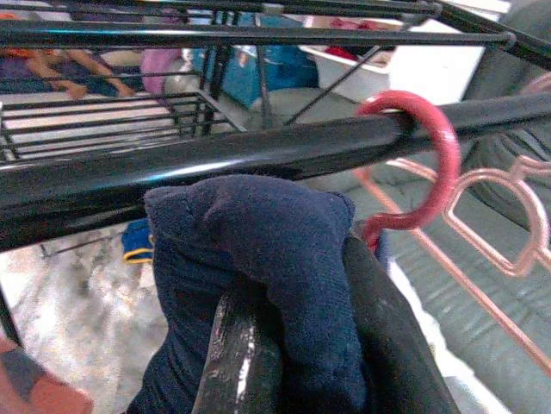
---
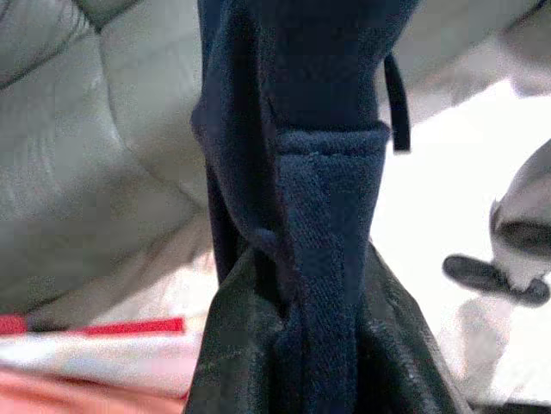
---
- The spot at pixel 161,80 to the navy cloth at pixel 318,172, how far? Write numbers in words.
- Twenty-four inches
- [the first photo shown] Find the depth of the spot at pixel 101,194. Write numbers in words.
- Four inches
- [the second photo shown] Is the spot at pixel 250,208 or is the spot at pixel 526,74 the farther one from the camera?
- The spot at pixel 526,74
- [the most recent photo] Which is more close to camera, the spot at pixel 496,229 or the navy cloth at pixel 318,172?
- The navy cloth at pixel 318,172
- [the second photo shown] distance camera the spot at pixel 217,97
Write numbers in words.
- Three inches
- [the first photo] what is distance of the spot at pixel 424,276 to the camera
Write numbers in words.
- Twenty-three inches
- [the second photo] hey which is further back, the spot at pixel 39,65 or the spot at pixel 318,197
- The spot at pixel 39,65
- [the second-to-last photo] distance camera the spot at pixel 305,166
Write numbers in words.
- Five inches
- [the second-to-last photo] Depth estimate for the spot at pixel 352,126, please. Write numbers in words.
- Five inches
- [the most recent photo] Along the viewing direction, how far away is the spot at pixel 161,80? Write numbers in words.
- Twenty-three inches
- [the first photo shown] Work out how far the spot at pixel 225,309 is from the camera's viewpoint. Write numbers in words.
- Three inches
